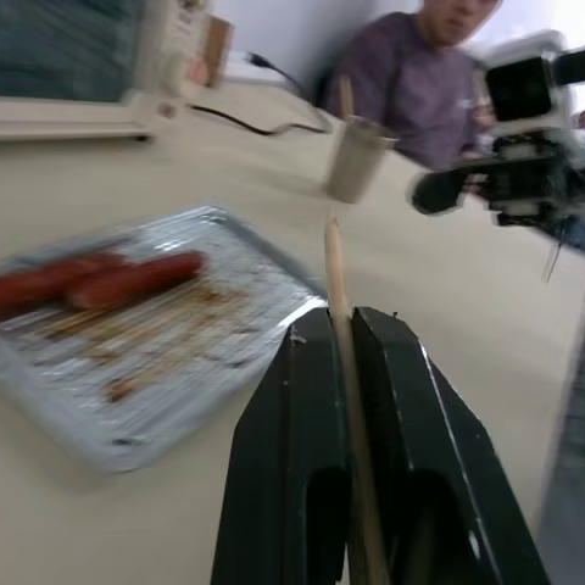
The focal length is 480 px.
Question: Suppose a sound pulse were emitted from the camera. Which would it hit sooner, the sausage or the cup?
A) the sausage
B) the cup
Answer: A

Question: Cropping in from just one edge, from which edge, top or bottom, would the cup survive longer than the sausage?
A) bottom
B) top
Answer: A

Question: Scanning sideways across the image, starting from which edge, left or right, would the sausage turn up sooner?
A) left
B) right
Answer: A

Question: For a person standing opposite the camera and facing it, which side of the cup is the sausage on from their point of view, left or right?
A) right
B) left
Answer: A

